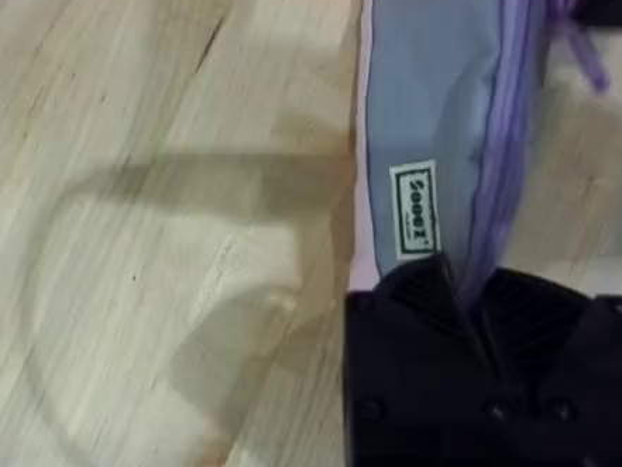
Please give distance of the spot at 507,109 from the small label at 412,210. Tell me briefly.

roughly 5.0 cm

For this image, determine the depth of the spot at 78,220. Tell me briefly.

Depth: 25.2 cm.

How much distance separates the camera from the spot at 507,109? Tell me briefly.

The camera is 17.6 cm from the spot at 507,109.

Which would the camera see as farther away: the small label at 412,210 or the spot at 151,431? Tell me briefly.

Probably the spot at 151,431.

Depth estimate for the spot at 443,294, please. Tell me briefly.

15.2 cm from the camera.

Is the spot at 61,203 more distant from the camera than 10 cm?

Yes.

